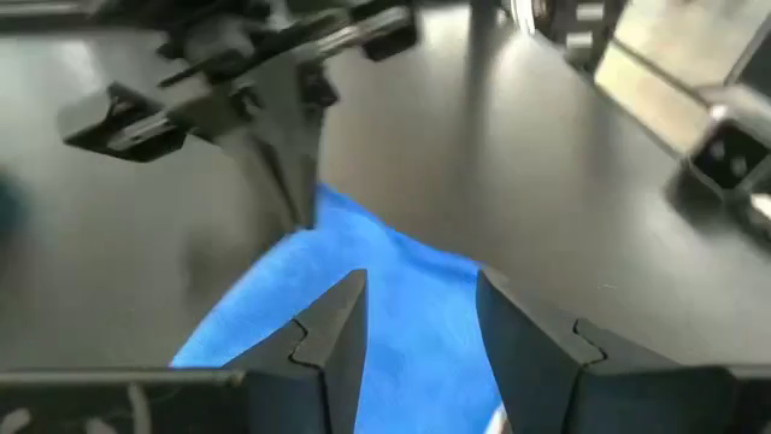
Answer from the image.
Alignment to the blue towel near x=429, y=391, two components please: lateral and vertical. Measure in cm. Count left and up as positive.
Answer: [-0.9, -8.0]
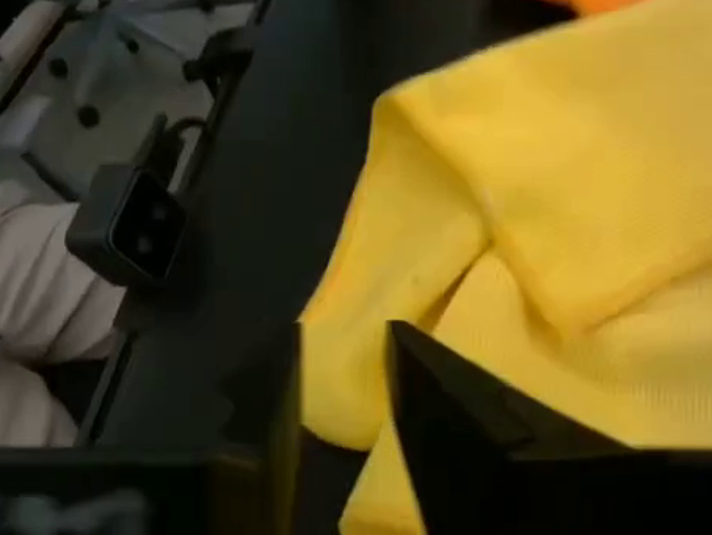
Alignment to the cloth near x=568, y=234, two components please: lateral and vertical. Measure in cm. Positive means left and up.
Answer: [-8.1, 0.3]
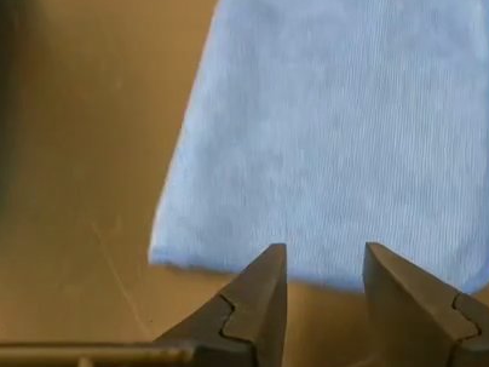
Alignment to the blue towel near x=340, y=148, two components please: lateral and vertical. Measure in cm. Use signs: + is left and up.
Answer: [-1.2, 1.5]
